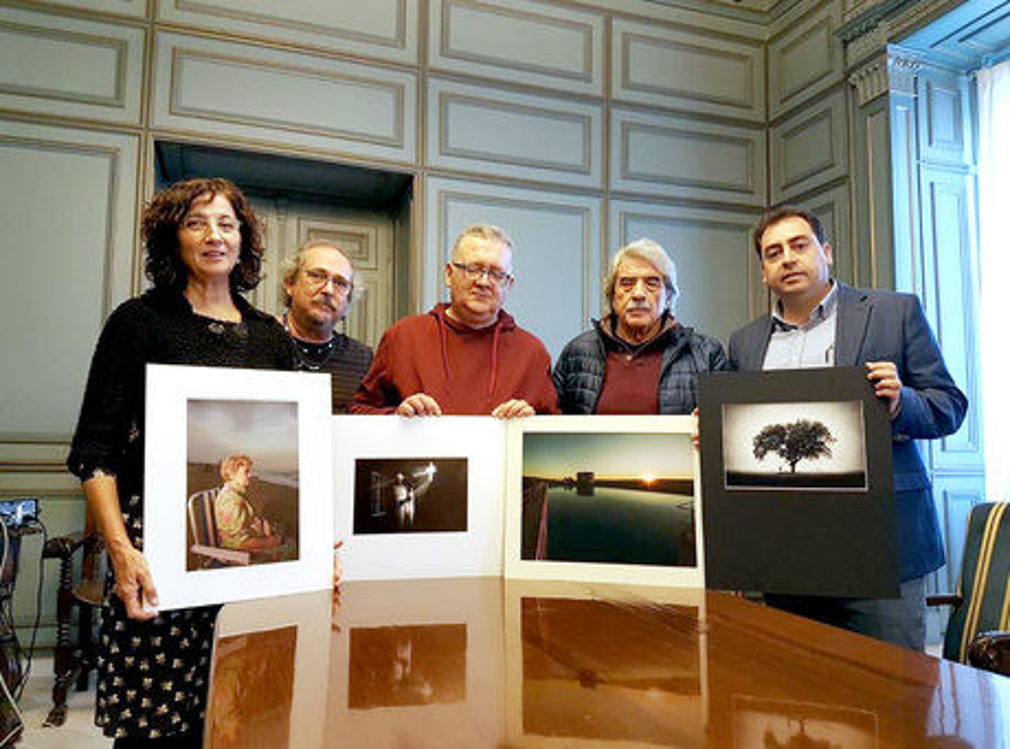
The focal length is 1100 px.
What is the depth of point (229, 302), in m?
2.33
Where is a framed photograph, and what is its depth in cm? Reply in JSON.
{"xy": [236, 484], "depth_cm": 208.2}
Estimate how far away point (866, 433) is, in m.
2.27
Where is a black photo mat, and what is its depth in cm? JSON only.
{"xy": [798, 484], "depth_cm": 227.3}
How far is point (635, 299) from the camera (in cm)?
301.2
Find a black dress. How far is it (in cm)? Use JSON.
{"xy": [115, 444], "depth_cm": 213.5}
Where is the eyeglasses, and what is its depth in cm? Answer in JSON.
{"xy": [484, 273], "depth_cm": 288.4}
